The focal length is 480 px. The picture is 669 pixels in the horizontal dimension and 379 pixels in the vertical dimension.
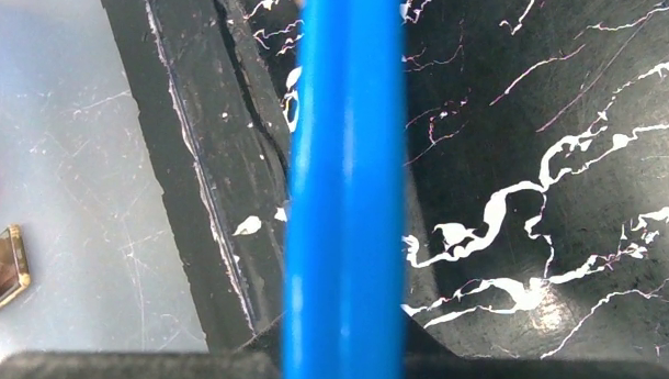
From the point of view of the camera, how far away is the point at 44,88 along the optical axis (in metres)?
0.548

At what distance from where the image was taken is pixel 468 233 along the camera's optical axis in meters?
0.265

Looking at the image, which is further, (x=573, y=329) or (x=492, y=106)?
(x=492, y=106)

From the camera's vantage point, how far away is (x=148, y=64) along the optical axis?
43.6cm

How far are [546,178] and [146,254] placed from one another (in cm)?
34.7

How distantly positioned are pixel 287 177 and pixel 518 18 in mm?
182

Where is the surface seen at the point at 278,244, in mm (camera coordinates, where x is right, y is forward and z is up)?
(-41, 351, -41)

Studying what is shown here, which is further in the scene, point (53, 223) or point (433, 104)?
point (53, 223)

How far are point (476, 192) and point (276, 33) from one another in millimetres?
188

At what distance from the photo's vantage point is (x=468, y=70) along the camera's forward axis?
0.880 ft

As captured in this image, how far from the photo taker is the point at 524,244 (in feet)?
0.814

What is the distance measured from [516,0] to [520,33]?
0.060 ft

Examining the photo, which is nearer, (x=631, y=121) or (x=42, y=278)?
(x=631, y=121)

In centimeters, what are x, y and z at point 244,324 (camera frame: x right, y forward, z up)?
(-6.9, 36.4, -10.4)

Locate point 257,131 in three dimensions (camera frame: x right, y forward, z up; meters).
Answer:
(-0.058, 0.363, 0.043)

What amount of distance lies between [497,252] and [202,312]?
0.248m

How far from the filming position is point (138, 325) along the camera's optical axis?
440 mm

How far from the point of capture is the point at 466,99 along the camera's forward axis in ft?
0.880

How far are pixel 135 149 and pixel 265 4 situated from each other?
18.8 cm

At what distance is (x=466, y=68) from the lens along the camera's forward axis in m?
0.269

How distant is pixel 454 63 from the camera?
27.3 cm

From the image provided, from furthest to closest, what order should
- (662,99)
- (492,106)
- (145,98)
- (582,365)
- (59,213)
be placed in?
1. (59,213)
2. (145,98)
3. (492,106)
4. (662,99)
5. (582,365)

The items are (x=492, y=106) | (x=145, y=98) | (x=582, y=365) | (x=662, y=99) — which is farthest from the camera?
(x=145, y=98)
